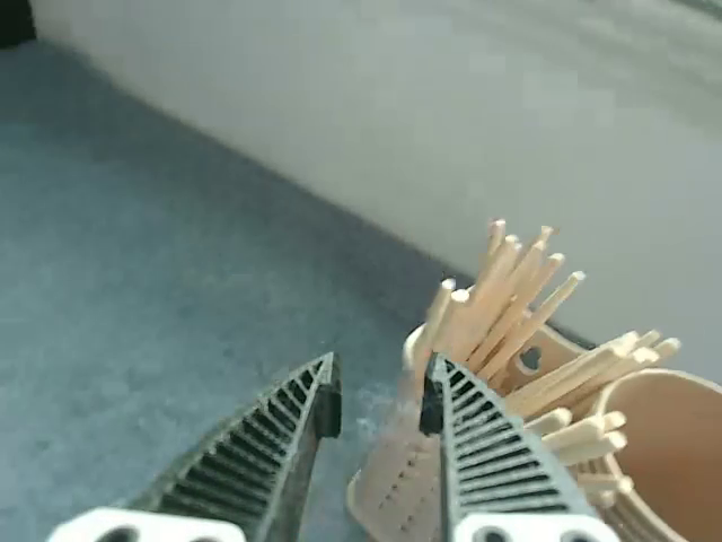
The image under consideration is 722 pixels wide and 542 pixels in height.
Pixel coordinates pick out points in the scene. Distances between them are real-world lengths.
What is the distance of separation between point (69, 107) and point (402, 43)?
0.376 metres

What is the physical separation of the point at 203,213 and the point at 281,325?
148 millimetres

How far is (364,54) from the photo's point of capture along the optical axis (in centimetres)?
42.3

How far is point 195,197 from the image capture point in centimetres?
48.8

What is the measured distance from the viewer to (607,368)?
18.8 centimetres

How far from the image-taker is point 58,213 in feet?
1.428

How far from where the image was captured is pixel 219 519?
0.077 m

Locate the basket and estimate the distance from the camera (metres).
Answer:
(389, 492), 0.264 metres

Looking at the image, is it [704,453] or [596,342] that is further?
[596,342]

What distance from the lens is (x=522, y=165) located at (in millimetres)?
407

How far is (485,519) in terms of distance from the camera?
0.244 ft

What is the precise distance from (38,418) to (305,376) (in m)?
0.278

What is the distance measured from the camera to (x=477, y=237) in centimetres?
46.7

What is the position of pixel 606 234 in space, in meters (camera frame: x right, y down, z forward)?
(0.183, -0.029, 0.403)

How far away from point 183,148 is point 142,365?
0.897ft

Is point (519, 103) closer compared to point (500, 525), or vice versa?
point (500, 525)

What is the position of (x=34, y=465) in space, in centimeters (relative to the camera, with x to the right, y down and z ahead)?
(-19.5, 11.1, 29.1)

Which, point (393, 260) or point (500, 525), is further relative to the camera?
point (393, 260)
